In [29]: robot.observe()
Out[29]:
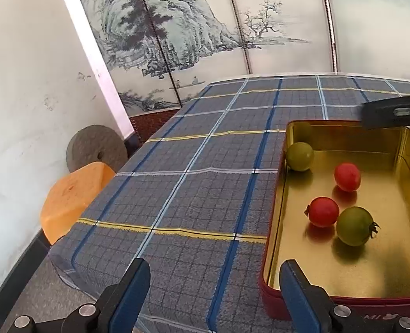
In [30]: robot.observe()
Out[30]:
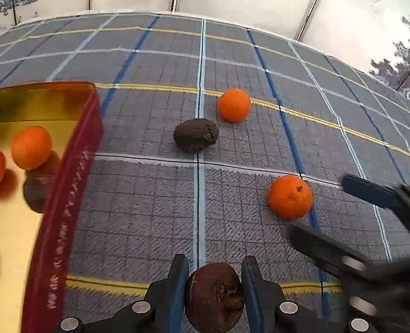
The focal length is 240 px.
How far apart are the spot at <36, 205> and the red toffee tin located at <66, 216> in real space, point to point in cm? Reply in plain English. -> approx 2.8 cm
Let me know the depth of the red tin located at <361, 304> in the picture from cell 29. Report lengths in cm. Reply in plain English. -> 10.5 cm, roughly.
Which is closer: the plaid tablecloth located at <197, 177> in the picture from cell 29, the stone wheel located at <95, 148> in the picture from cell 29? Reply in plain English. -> It's the plaid tablecloth.
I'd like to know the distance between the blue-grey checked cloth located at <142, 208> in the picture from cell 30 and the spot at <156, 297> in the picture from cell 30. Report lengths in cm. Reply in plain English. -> 10.5 cm
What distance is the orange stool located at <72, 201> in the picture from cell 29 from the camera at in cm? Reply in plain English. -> 71.7 cm from the camera.
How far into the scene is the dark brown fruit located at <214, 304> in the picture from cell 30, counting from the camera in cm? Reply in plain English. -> 8.6 cm.
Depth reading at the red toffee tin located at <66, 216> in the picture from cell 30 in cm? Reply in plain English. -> 14.0 cm or so.
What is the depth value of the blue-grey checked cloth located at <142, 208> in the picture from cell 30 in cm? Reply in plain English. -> It's about 17.7 cm away.
